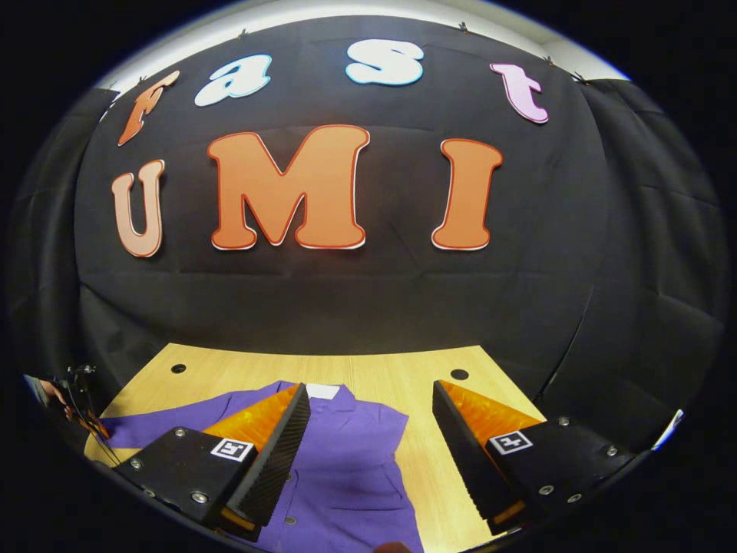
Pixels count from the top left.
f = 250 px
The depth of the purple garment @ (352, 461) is 304 millimetres.
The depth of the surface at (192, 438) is 57 millimetres.
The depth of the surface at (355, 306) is 605 millimetres.
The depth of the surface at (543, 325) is 669 millimetres.
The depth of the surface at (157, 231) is 451 millimetres.
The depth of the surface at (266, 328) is 617 millimetres.
